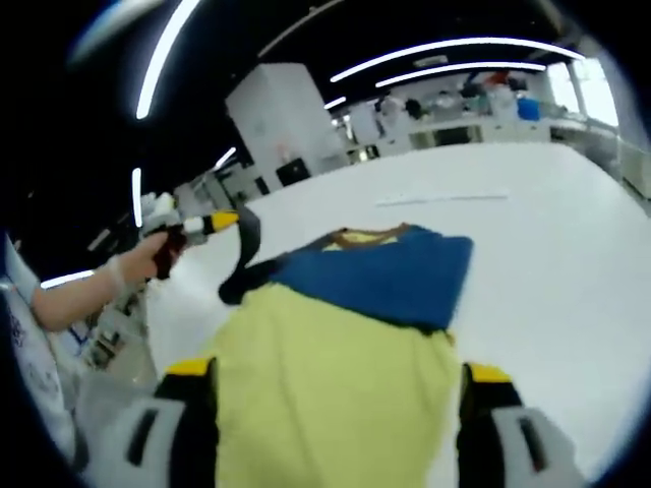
d(the point at [350, 141], the shirt at pixel [346, 346]) (centimeters) = 273.6
more distant: the point at [162, 238] or the shirt at pixel [346, 346] = point at [162, 238]
farther-by the point at [430, 101] vs the point at [350, 141] (centimeters) = 159.0
larger camera distance the point at [432, 173] or the point at [256, 392] = point at [432, 173]
measured depth of the point at [245, 164] (centimeters) = 304.3
range to the point at [461, 212] (centimeters) = 31.6
